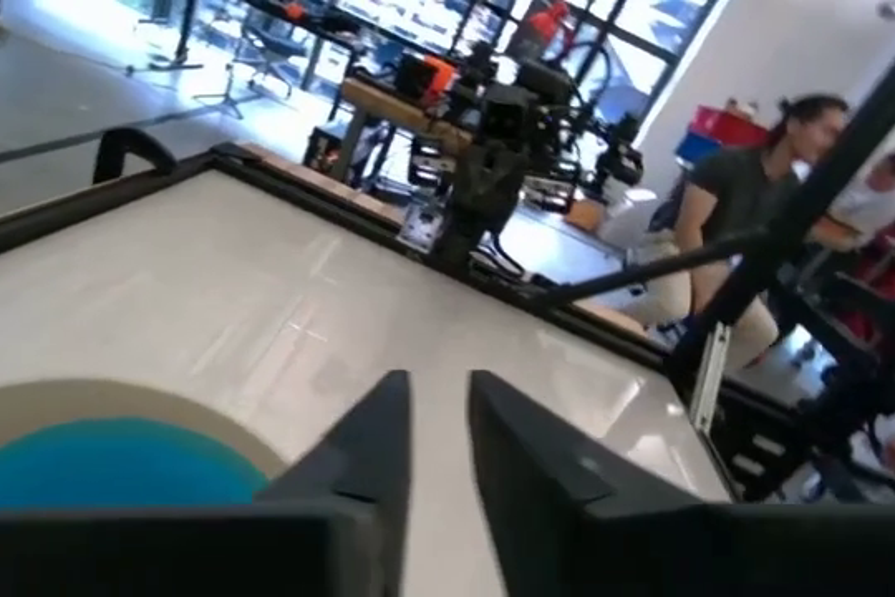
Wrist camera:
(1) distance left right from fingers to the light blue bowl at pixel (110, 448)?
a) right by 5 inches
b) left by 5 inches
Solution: b)
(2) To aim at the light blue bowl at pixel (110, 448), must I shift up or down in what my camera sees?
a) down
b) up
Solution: a)
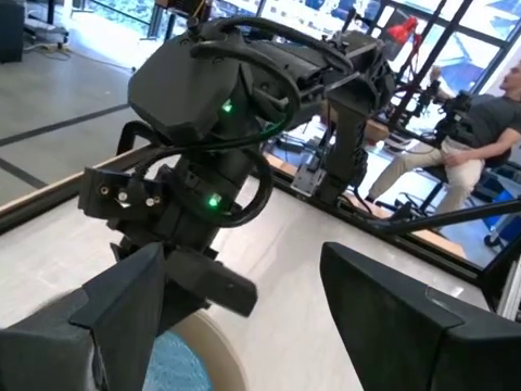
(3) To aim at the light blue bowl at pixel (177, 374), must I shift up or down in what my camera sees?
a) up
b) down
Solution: b)
